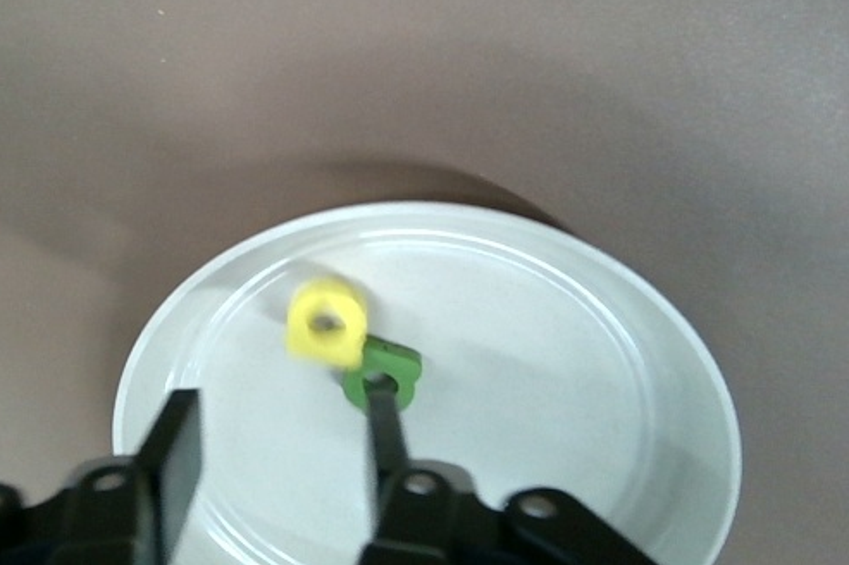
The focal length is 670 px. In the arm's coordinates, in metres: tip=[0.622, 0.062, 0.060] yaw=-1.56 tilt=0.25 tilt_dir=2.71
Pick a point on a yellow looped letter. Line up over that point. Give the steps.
Yellow looped letter: pixel (328, 324)
Spot straight below the gripper: (309, 329)
Offset right in the image ≈ 0.005 m
Offset up in the image ≈ -0.001 m
Image right, in the arm's axes = (cos(yaw), sin(yaw)) = (cos(-1.56), sin(-1.56)) = (0.011, -1.000)
Image up, in the arm's axes = (-sin(yaw), cos(yaw)) = (1.000, 0.011)
Move = offset right × image right + offset up × image up = 0.005 × (0.011, -1.000) + (-0.001) × (1.000, 0.011) = (-0.001, -0.005) m
Target = tip + move = (0.622, 0.062) + (-0.001, -0.005) = (0.621, 0.057) m
Distance to move = √((-0.001)² + (-0.005)²) = 0.005 m
Lined up before moving (within 0.02 m)? 0.005 < 0.02, so yes
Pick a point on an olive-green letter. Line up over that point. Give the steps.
Olive-green letter: pixel (388, 371)
Spot straight below the gripper: (309, 329)
Offset right in the image ≈ 0.025 m
Offset up in the image ≈ -0.017 m
Image right, in the arm's axes = (cos(yaw), sin(yaw)) = (cos(-1.56), sin(-1.56)) = (0.011, -1.000)
Image up, in the arm's axes = (-sin(yaw), cos(yaw)) = (1.000, 0.011)
Move = offset right × image right + offset up × image up = 0.025 × (0.011, -1.000) + (-0.017) × (1.000, 0.011) = (-0.017, -0.025) m
Target = tip + move = (0.622, 0.062) + (-0.017, -0.025) = (0.605, 0.037) m
Distance to move = √((-0.017)² + (-0.025)²) = 0.030 m
Lined up before moving (within 0.02 m)? 0.030 ≥ 0.02, so no
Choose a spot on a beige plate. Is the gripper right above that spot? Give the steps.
Beige plate: pixel (586, 374)
Spot straight below the gripper: (309, 329)
Offset right in the image ≈ 0.088 m
Offset up in the image ≈ -0.017 m
Image right, in the arm's axes = (cos(yaw), sin(yaw)) = (cos(-1.56), sin(-1.56)) = (0.011, -1.000)
Image up, in the arm's axes = (-sin(yaw), cos(yaw)) = (1.000, 0.011)
Move = offset right × image right + offset up × image up = 0.088 × (0.011, -1.000) + (-0.017) × (1.000, 0.011) = (-0.016, -0.088) m
Target = tip + move = (0.622, 0.062) + (-0.016, -0.088) = (0.606, -0.026) m
Distance to move = √((-0.016)² + (-0.088)²) = 0.089 m
Lined up (within 0.02 m)? 0.089 ≥ 0.02, so no
